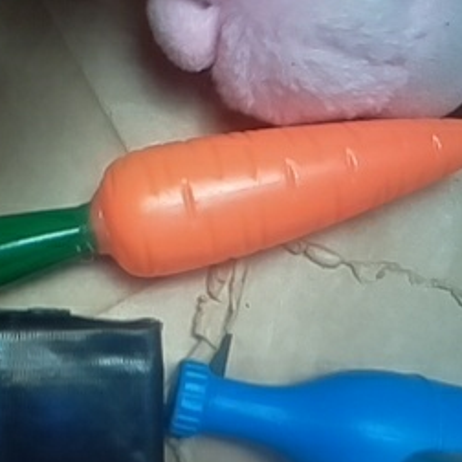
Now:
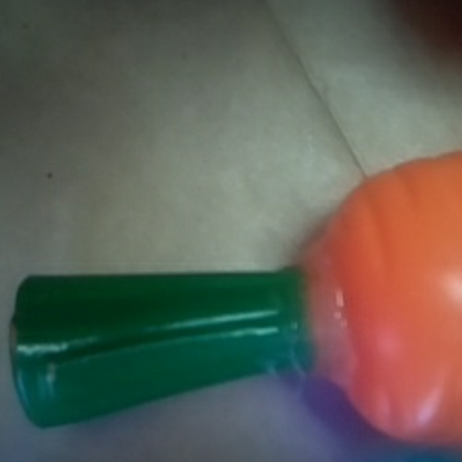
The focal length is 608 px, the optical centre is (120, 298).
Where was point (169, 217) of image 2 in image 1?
[34, 178]
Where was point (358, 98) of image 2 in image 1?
[127, 118]
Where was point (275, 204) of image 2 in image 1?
[88, 170]
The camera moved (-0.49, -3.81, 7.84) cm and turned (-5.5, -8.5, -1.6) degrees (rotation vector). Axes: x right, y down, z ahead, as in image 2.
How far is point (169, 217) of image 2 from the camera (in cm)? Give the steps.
Match in image 1: (34, 178)
Lens distortion: small
With the camera's turn undone = (34, 178) rotated by (5.5, 8.5, 1.6) degrees = (128, 116)
Disparity in y = 116 - 217 = -101 px
Pixels from centre = 116 - 298 = -182 px
Depth = (focal length * move down - pixels from centre * move ahead) / disparity = (608 * (-3.81) - (-182) * 7.84) / (-101) = (-2316.48 - (-1426.88)) / (-101) = -889.6 / (-101) = 8.8 cm
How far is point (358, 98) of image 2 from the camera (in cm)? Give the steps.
Match in image 1: (127, 118)
Lens distortion: too large to triangulate
Depth by eye: about 8.3 cm
